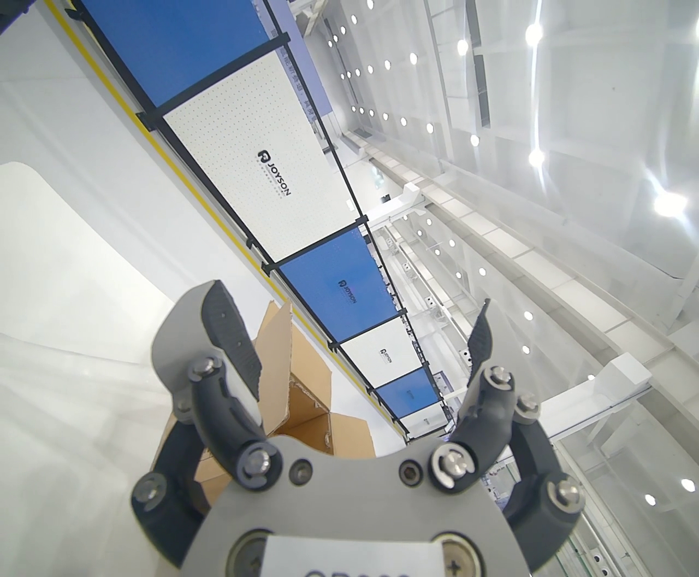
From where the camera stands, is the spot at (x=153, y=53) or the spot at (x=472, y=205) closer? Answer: the spot at (x=153, y=53)
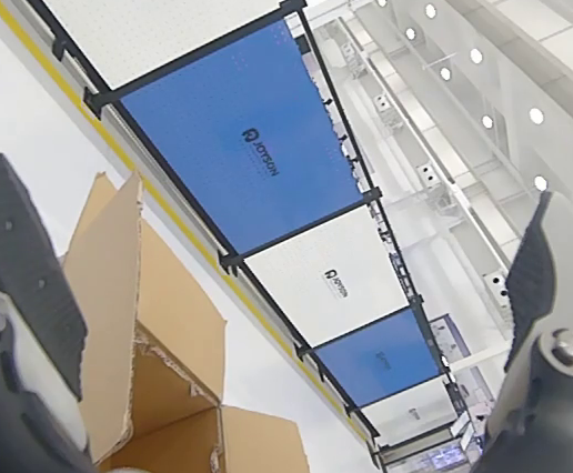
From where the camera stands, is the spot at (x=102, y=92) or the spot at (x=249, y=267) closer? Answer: the spot at (x=102, y=92)
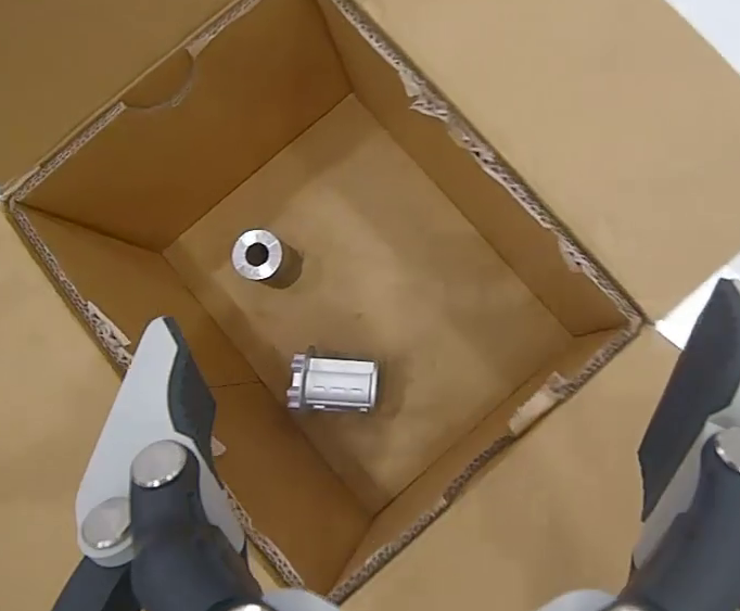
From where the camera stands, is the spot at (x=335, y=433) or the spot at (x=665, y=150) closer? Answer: the spot at (x=665, y=150)
